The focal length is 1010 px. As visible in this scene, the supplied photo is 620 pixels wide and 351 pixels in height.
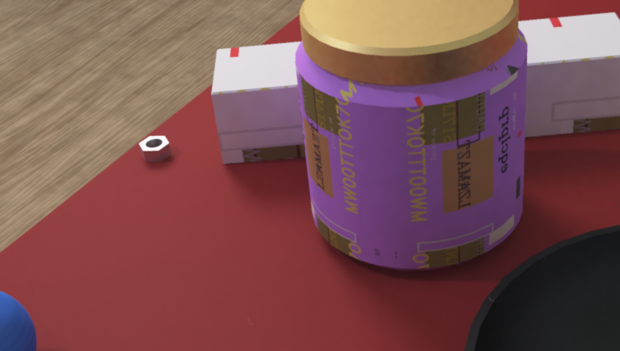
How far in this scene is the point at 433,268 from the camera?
39.0cm

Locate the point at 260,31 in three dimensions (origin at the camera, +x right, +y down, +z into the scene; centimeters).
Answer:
(-13.2, -38.3, 268.3)

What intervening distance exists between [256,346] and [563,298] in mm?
111

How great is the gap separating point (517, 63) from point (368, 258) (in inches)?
3.71

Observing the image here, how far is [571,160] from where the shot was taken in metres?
0.45

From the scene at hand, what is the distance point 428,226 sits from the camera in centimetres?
37.7

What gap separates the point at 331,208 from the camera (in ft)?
1.29

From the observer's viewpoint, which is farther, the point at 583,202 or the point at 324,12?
the point at 583,202

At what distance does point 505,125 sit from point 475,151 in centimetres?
1.6

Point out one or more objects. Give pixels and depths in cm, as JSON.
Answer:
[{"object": "jar", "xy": [413, 126], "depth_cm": 35.2}, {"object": "nut", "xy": [155, 148], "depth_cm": 47.8}]

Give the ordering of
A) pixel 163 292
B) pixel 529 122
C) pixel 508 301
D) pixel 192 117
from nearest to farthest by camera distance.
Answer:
1. pixel 508 301
2. pixel 163 292
3. pixel 529 122
4. pixel 192 117

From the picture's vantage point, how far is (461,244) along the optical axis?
1.261 ft

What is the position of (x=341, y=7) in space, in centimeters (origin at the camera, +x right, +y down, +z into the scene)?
(1.2, -6.2, 37.3)

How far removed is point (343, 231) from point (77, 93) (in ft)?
7.17

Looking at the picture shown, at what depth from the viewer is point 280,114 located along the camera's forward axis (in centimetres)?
45.8

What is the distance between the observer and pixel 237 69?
18.43 inches

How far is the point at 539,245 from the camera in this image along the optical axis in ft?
1.32

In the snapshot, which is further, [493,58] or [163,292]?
[163,292]
